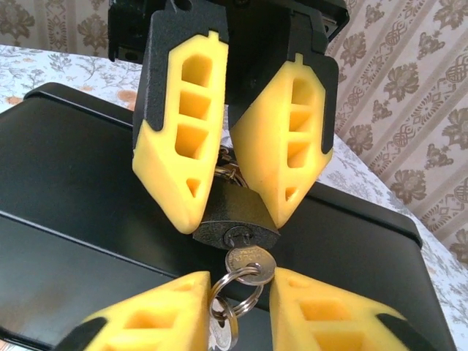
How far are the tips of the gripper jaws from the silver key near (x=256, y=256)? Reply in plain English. Straight-line range from the fingertips to the silver key near (x=256, y=256): 1.1 cm.
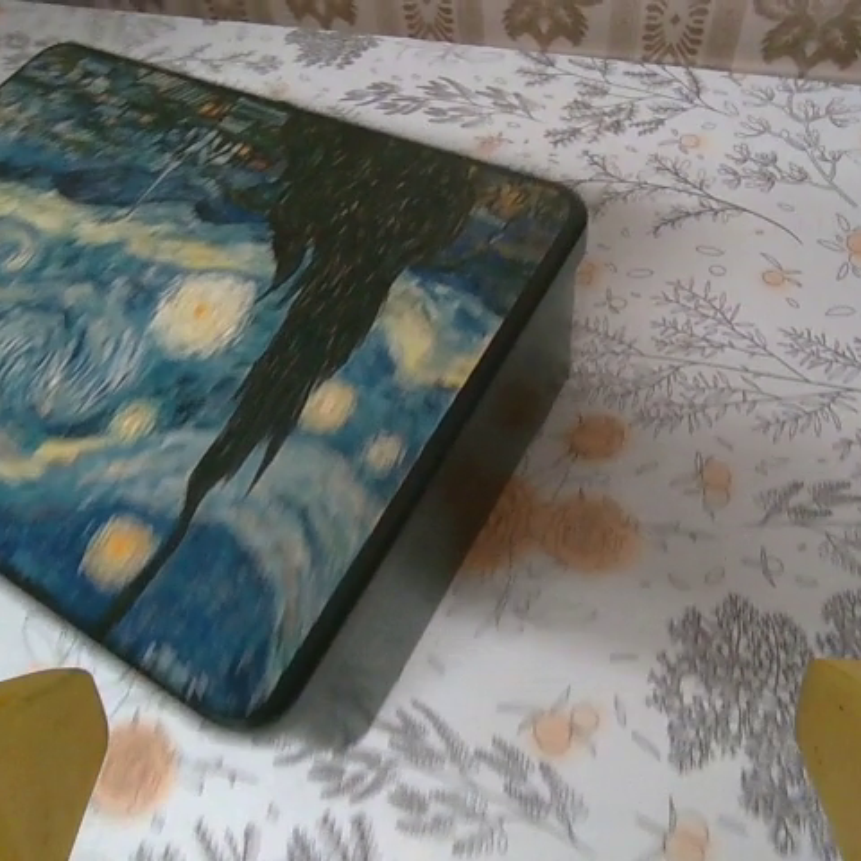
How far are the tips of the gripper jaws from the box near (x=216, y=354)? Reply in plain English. Straight-line range from the fingertips to the box near (x=216, y=354): 13.6 cm.
